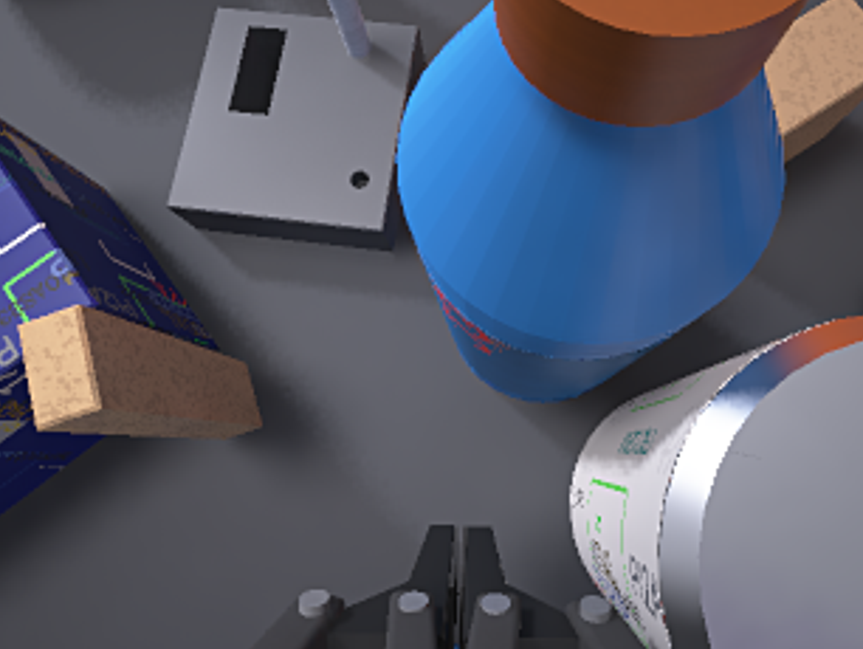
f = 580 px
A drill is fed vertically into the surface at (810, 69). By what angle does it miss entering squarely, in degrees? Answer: 0
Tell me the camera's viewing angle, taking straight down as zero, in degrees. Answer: 14
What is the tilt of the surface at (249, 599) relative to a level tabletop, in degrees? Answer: 0
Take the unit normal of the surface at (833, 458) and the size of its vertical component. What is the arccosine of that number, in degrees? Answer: 0
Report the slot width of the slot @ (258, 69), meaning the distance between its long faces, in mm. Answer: 14
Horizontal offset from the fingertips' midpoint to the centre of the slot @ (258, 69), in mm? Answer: 165
